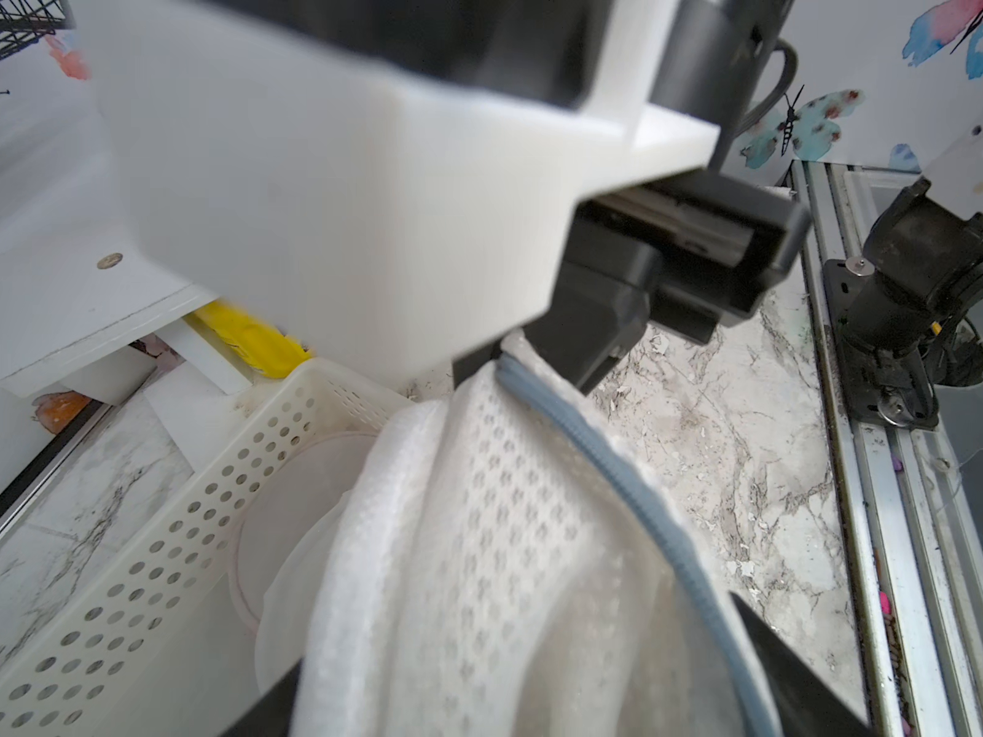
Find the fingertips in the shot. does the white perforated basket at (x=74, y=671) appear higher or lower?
lower

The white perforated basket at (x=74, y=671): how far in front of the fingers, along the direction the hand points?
roughly 9.3 centimetres

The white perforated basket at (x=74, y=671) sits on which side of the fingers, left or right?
left

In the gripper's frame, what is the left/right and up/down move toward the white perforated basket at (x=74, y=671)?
30.3 centimetres to the left / 18.7 centimetres down

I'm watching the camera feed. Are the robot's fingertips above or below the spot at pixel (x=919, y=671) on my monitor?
above

